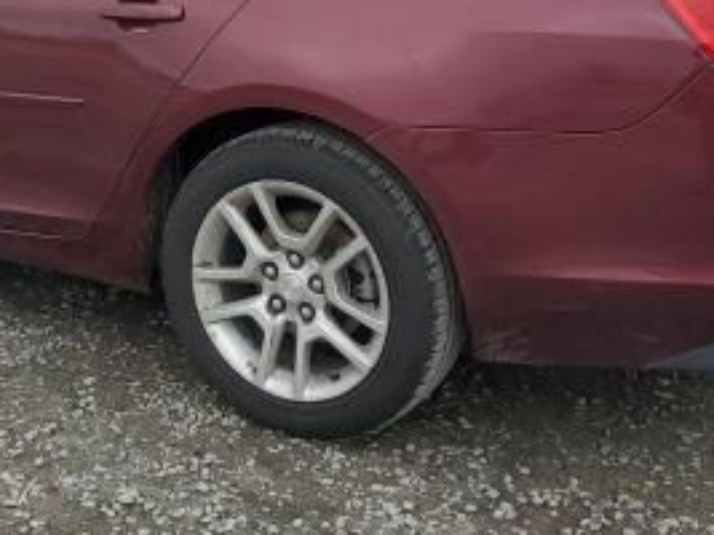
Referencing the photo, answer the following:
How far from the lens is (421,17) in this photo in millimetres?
2992

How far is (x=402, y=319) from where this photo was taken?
10.4 ft

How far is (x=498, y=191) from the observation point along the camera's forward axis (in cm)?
300

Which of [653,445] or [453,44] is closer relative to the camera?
[453,44]

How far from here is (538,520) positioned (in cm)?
318

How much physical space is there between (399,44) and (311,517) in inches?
41.8

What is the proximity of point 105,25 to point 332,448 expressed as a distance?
3.84ft

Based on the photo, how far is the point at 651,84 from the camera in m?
2.85

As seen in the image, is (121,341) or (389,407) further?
(121,341)

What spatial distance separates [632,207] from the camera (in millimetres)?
2939

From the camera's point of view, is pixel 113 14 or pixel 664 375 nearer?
pixel 113 14

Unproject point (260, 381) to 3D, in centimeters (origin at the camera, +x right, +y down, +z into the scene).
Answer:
(-24, 28, 341)

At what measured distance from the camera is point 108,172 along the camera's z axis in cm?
345

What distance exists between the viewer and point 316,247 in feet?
10.7

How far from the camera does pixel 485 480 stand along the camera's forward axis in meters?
3.32

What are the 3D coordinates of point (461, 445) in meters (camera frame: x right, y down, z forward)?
(0.25, 0.43, 3.47)

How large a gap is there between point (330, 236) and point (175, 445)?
0.65m

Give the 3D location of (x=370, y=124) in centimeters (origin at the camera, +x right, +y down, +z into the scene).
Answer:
(3, -32, 304)

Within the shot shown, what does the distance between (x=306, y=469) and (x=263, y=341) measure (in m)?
0.33

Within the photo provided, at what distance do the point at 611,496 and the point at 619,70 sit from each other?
1012 millimetres

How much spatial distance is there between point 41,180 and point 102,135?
0.89ft
